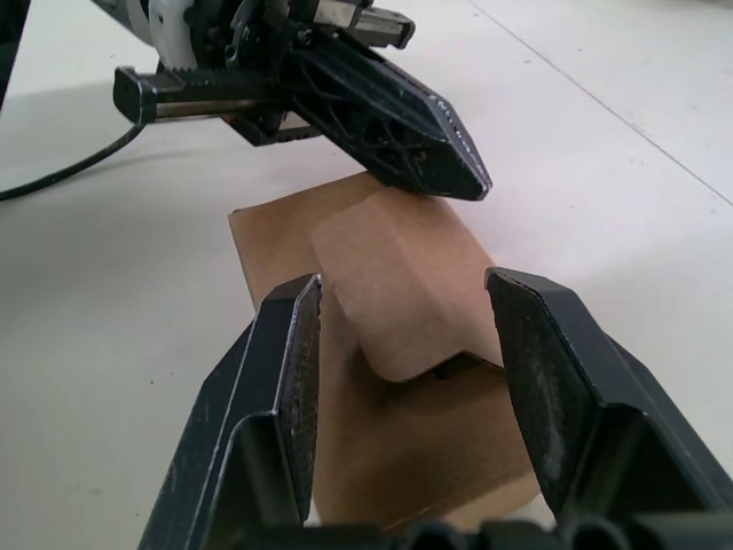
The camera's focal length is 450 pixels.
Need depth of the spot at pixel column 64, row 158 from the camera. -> 24.7 centimetres
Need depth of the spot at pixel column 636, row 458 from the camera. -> 5.7 centimetres
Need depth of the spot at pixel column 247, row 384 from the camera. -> 6.2 centimetres
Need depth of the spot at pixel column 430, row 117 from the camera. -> 12.1 centimetres
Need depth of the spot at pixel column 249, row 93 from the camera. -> 13.9 centimetres
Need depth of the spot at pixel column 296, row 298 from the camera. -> 7.8 centimetres
